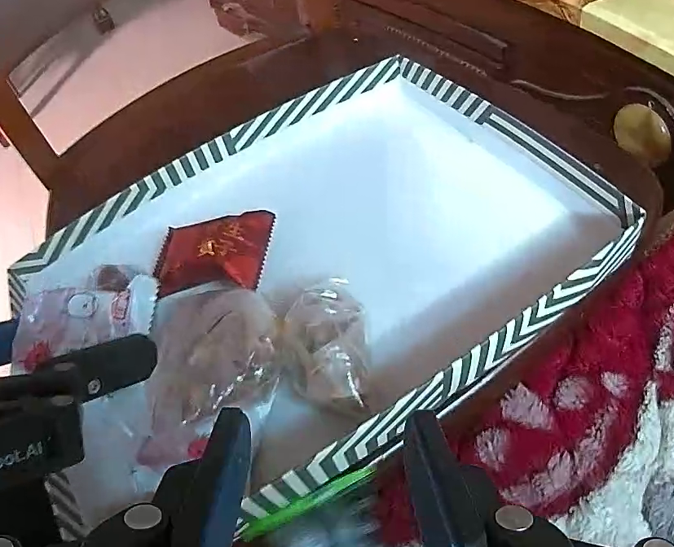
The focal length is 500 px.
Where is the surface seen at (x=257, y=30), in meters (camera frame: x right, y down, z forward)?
(-0.215, -0.675, 1.263)

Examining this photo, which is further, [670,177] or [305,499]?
[670,177]

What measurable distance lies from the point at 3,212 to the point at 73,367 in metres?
1.319

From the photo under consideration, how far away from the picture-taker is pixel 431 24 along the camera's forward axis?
27.22 inches

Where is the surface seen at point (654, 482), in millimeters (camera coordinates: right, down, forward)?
(154, 97, 190)

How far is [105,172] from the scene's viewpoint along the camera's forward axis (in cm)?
39.5

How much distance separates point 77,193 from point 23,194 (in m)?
1.028

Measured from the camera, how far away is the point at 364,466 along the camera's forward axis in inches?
8.32

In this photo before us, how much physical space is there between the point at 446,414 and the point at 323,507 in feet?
0.240

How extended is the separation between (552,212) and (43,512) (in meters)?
0.316

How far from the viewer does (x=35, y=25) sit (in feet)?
1.095

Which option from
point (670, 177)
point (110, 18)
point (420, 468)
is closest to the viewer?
point (420, 468)

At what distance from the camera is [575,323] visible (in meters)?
0.257

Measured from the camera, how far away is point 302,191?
0.325 m

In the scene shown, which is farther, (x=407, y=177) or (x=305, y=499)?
(x=407, y=177)

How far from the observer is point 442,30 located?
0.682 metres

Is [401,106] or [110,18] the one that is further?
[110,18]

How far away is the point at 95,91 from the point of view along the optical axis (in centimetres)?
141.8

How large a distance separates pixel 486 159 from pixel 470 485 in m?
0.268

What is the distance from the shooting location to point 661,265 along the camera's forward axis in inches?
10.75

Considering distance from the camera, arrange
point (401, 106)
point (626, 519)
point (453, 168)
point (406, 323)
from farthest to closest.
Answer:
1. point (401, 106)
2. point (453, 168)
3. point (406, 323)
4. point (626, 519)

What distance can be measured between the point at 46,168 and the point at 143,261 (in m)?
0.190

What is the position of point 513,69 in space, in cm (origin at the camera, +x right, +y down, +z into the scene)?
(23.9, -27.8, 61.2)
